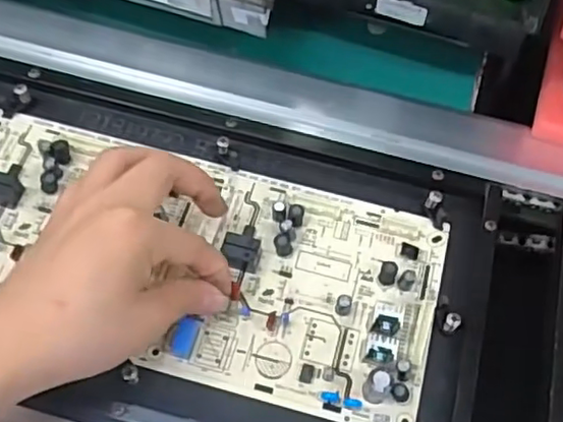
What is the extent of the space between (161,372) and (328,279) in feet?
0.341

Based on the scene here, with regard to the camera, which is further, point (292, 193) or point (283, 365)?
point (292, 193)

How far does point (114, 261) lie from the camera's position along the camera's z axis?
0.871 feet

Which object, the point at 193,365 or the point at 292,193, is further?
the point at 292,193

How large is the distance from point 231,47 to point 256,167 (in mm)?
95

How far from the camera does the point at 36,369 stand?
25.8 cm

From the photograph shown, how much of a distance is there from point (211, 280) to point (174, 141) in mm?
116

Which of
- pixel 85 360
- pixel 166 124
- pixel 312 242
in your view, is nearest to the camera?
pixel 85 360

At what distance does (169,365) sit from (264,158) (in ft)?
0.455

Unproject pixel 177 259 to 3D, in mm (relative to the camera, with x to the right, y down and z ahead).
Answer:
(-48, 23, 294)

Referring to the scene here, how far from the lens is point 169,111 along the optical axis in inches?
16.30

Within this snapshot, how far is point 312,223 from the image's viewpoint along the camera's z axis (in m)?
0.373

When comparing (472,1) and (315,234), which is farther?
(472,1)

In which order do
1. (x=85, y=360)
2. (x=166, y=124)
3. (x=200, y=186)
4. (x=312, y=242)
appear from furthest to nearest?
1. (x=166, y=124)
2. (x=312, y=242)
3. (x=200, y=186)
4. (x=85, y=360)

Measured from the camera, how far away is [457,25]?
36.6 centimetres

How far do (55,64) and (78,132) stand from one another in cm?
5.3

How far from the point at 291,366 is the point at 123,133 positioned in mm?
182

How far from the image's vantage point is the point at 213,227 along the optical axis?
367mm

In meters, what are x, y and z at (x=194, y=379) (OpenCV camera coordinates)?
(-0.045, 0.088, 0.329)

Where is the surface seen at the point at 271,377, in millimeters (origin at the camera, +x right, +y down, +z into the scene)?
(-5, 88, 330)

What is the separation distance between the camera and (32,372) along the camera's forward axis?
0.257 meters

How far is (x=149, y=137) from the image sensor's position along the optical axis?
401 mm

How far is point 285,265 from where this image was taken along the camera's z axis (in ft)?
1.179
